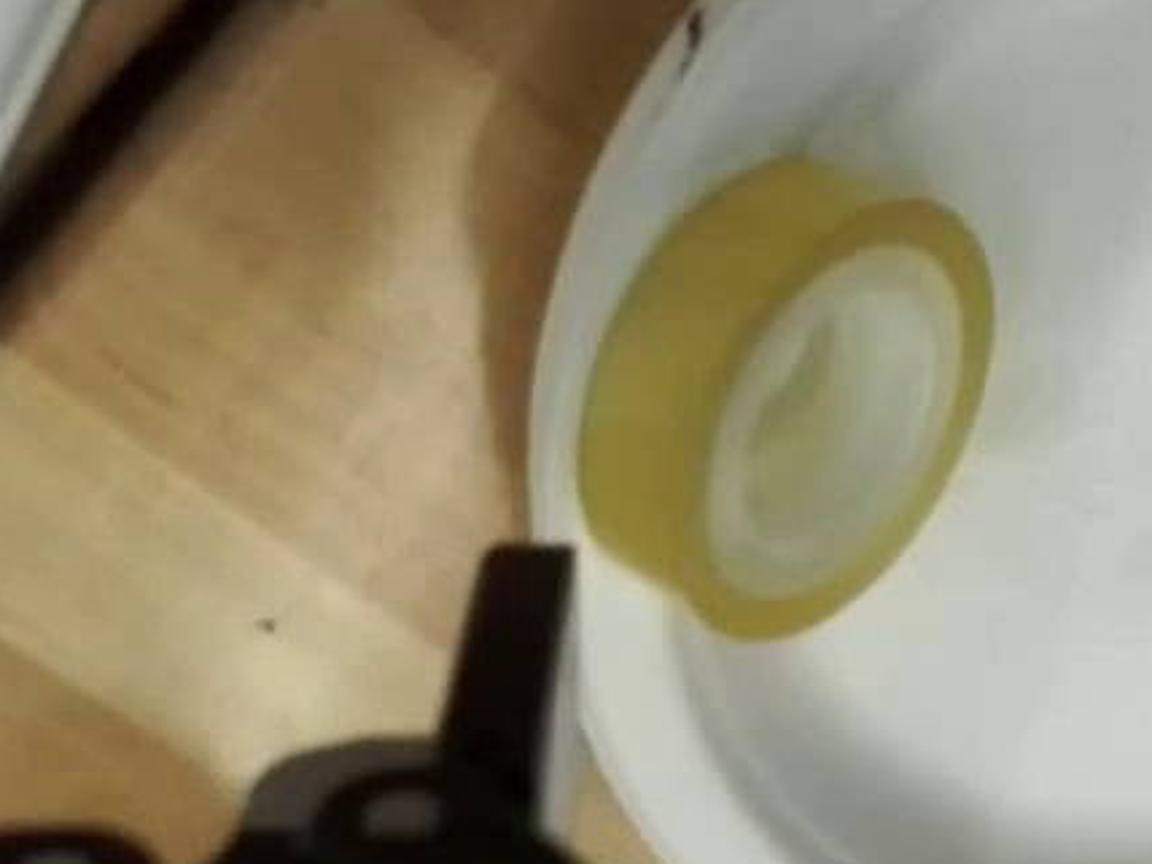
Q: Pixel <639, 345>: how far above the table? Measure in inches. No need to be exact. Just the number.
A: 1
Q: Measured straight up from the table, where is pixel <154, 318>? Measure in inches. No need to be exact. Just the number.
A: 0
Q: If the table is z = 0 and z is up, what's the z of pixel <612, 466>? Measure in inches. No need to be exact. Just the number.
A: 1
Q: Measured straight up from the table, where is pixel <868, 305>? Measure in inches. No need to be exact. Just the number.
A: 1
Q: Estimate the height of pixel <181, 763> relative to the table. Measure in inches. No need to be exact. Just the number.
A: 0
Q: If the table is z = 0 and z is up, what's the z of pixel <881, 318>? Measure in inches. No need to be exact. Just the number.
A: 1
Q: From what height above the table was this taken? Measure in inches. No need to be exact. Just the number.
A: 8
